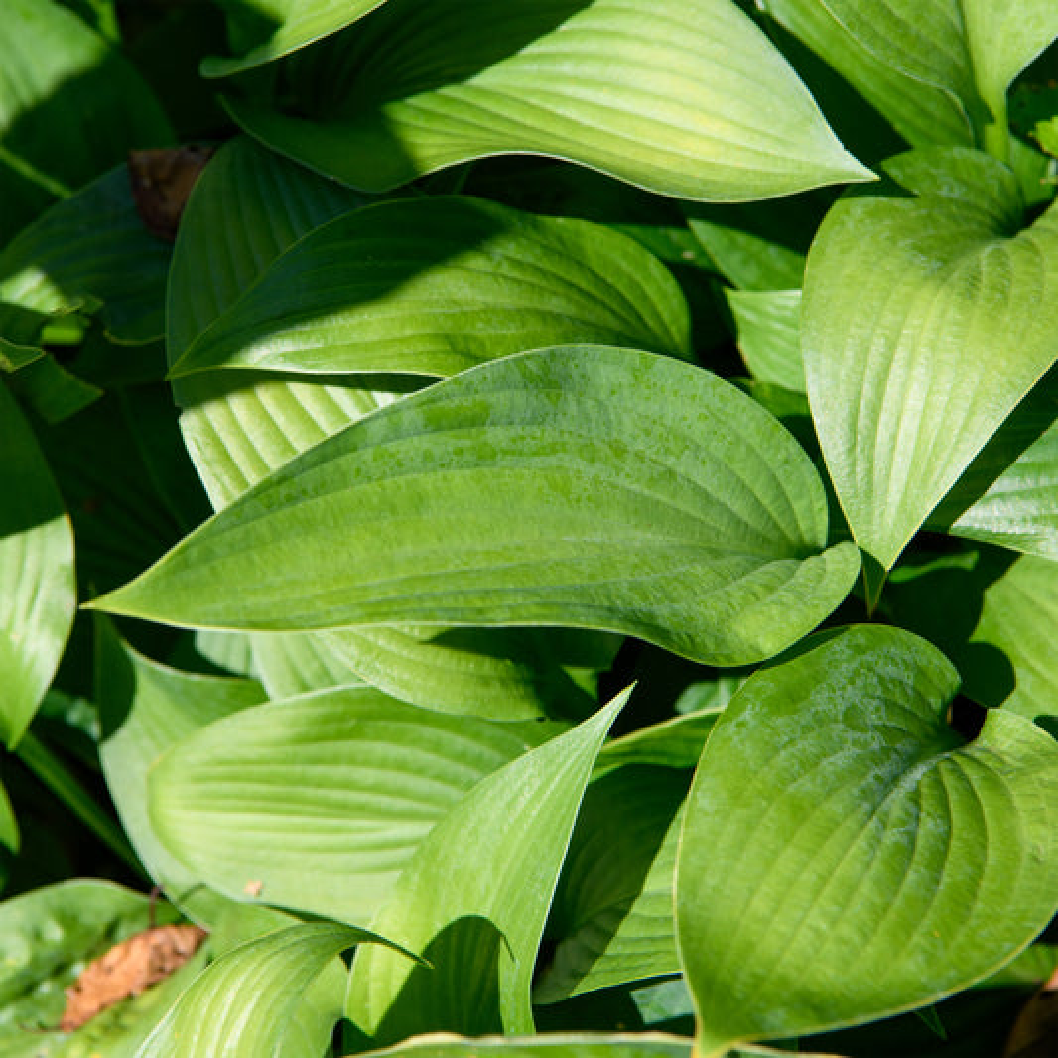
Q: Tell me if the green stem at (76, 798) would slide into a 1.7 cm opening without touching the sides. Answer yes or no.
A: yes
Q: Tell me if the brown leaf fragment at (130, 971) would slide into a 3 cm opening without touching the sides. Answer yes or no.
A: yes
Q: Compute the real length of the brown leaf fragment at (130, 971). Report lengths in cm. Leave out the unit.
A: 4.7
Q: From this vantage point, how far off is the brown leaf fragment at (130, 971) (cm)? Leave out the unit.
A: 47.6
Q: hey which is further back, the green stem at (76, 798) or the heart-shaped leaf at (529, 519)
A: green stem
